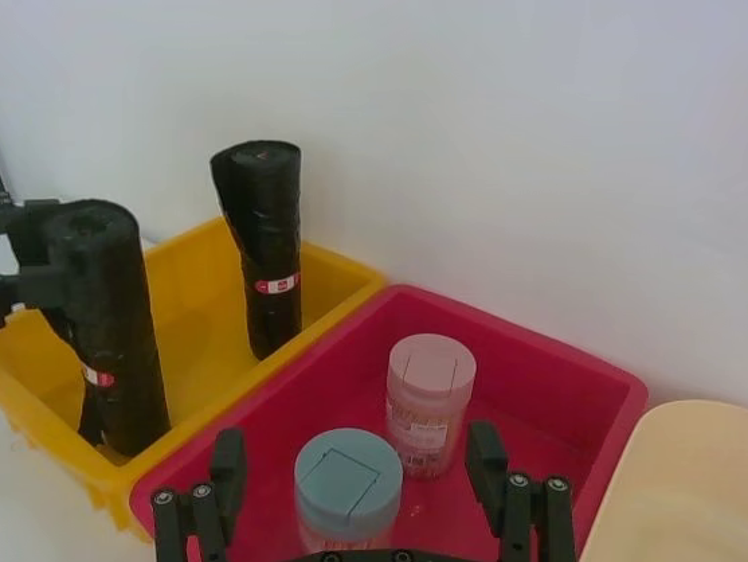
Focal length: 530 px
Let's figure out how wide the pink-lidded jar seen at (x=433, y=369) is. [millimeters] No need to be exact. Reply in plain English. About 43 mm across.
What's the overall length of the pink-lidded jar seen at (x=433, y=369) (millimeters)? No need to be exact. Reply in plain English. It's 86 mm long.
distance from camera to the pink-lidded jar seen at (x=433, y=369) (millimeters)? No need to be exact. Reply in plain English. Roughly 288 mm from the viewpoint.
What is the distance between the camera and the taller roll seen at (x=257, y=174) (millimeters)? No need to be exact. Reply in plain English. Roughly 309 mm from the viewpoint.
